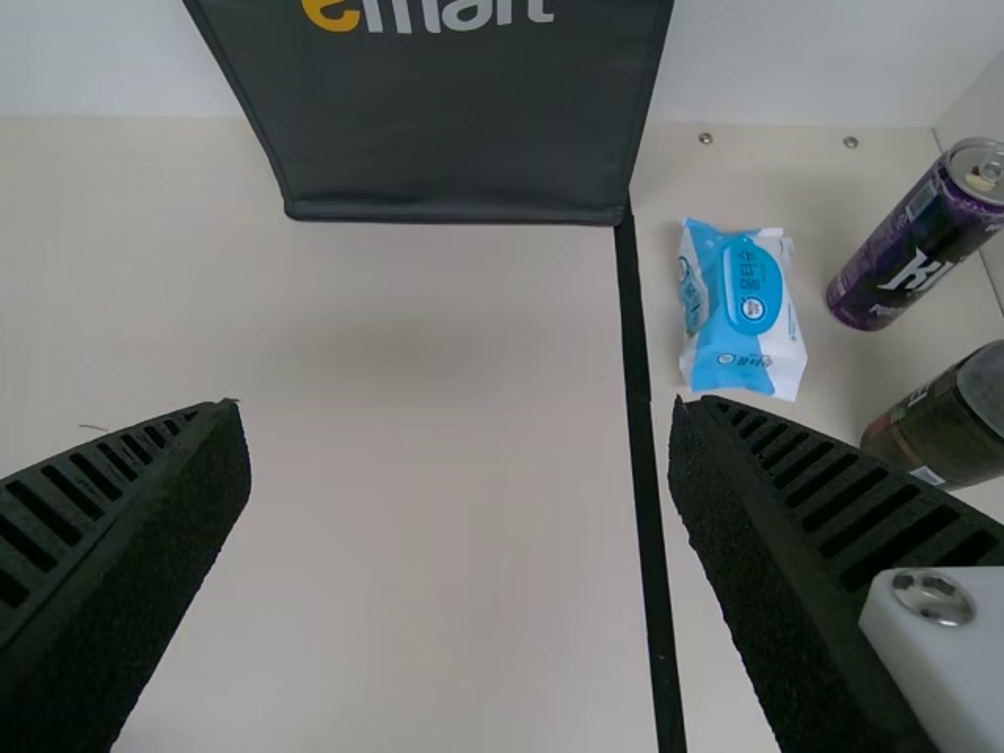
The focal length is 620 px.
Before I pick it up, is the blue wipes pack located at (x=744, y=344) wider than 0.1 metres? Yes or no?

No

